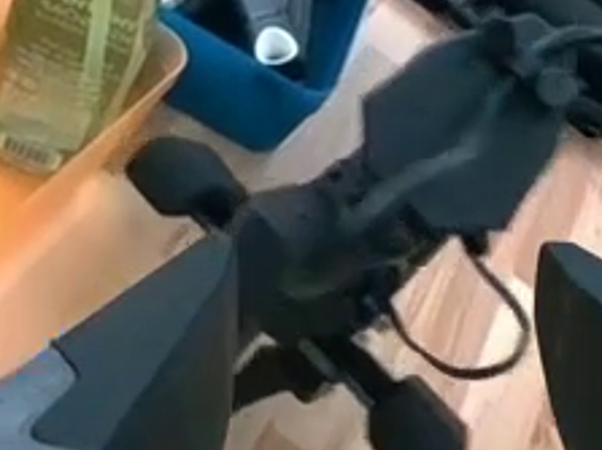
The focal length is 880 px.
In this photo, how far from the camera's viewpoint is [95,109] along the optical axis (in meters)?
0.420

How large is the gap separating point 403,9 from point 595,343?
2.078 feet

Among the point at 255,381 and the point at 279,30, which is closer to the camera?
the point at 255,381

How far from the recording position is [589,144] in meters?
0.697

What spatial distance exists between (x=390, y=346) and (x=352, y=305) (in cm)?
15.9

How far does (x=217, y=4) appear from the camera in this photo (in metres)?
0.522

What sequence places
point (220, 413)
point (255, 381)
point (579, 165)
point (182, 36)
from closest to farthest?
point (220, 413) < point (255, 381) < point (182, 36) < point (579, 165)

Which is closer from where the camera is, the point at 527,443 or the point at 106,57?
the point at 106,57

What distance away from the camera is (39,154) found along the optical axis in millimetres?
437

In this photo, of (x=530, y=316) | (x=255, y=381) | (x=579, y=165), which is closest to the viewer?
(x=255, y=381)

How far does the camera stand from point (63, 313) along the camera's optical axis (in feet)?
1.369

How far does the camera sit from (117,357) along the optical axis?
7.5cm

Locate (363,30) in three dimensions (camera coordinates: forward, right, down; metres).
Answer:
(0.651, 0.047, -0.147)

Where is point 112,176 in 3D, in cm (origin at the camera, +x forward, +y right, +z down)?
(47.3, -10.1, -2.7)

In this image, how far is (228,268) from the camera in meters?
0.097

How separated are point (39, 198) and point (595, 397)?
1.120 ft

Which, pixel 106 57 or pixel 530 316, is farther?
pixel 530 316

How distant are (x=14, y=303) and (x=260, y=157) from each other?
0.179 metres

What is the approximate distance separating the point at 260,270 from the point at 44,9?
0.514 feet

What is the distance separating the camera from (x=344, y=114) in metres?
0.586

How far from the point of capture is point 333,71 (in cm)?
50.7

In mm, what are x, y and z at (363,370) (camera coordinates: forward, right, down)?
(375, 26, 60)

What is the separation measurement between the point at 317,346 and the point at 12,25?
19.9 centimetres
